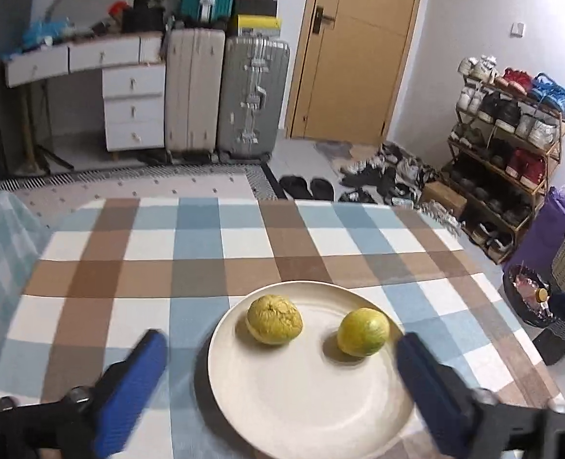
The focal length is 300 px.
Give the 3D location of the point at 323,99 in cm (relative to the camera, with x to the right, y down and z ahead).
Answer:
(32.4, -103.0, 219.9)

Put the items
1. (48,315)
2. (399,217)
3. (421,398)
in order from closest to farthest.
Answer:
(421,398)
(48,315)
(399,217)

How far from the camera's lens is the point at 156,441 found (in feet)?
0.577

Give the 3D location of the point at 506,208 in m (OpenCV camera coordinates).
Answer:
(1.215, -0.134, 1.292)

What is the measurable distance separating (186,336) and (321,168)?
1.752 metres

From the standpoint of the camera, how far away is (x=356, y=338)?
0.254 metres

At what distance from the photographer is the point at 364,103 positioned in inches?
90.87

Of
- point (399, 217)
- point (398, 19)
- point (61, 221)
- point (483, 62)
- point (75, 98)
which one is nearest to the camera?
point (61, 221)

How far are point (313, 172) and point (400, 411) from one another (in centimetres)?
171.0

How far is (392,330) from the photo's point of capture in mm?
284

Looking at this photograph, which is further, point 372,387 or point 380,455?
point 372,387

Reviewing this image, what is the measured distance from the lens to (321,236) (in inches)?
17.55

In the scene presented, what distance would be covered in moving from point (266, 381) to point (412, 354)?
0.184 metres

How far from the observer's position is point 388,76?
7.213 ft

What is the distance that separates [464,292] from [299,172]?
148.4cm

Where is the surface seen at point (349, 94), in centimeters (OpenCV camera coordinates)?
(54.2, -110.4, 222.6)

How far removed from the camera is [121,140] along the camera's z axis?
1.463 meters

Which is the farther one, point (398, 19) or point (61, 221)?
point (398, 19)

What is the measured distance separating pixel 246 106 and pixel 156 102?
19.33 inches

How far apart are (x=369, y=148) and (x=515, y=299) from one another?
207.1 centimetres

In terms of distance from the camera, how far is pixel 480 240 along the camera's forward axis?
55.90 inches

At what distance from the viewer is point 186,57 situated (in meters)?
1.303

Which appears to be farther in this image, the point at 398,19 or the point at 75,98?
the point at 398,19
